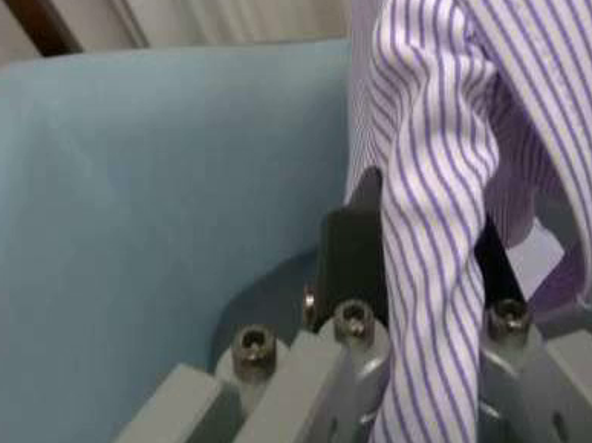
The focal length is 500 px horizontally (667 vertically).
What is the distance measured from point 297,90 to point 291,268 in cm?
20.9

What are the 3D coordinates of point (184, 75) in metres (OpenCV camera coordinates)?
(-0.134, -0.134, 0.618)

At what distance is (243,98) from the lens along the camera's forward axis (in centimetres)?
61.5

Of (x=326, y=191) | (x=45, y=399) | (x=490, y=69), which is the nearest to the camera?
(x=490, y=69)

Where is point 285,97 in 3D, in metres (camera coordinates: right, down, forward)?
(-0.012, -0.116, 0.617)

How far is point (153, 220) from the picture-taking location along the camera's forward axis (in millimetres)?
659

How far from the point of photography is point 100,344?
56.9cm

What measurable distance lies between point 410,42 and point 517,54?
0.95 inches

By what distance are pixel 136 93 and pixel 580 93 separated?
57.3 cm

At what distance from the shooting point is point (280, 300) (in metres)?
0.716

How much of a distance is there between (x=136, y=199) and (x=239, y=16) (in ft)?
1.986

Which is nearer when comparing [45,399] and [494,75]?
[494,75]

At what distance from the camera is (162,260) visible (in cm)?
67.6

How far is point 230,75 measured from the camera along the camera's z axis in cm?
61.5

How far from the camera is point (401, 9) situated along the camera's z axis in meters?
0.111

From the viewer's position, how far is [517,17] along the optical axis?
104 mm

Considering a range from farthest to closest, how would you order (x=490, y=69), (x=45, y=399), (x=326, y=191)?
1. (x=326, y=191)
2. (x=45, y=399)
3. (x=490, y=69)

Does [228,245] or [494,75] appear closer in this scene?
[494,75]

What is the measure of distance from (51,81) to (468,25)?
1.997ft

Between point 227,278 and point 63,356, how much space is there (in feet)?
0.813

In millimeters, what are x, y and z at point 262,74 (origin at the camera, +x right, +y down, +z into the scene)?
(-40, -136, 613)

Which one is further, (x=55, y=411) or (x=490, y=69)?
(x=55, y=411)

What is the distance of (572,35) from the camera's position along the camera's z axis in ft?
0.347
